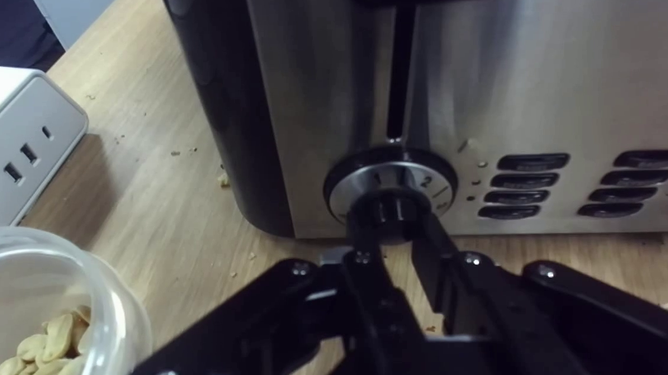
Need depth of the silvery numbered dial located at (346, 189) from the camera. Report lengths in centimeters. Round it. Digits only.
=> 16
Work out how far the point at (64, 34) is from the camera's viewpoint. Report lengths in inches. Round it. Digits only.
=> 47
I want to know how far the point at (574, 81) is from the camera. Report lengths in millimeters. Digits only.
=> 129
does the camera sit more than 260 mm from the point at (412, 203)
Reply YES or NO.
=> NO
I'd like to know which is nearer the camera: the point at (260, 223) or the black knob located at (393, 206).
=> black knob located at (393, 206)
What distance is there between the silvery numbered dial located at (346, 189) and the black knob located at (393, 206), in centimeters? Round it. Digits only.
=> 2
